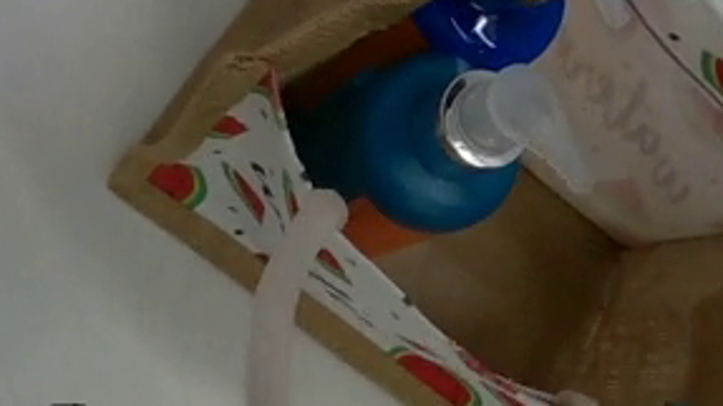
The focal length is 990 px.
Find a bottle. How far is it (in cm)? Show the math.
Pixel: (421, 142)
Edge pixels: (409, 61), (465, 228)
Apparent span = √((465 - 409)² + (228 - 61)²) = 176 px
Real span ≈ 5.3 cm
Distance from the camera = focal length × real span / apparent span = 990 × 5.3 / 176 = 29.8 cm
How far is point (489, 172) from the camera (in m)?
0.29
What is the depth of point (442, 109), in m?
0.28
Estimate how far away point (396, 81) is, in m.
0.29
